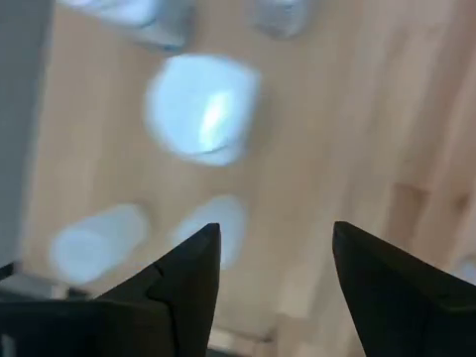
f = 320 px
gap fingertips the small white bottle at pixel <143, 14>: 9.3 inches.
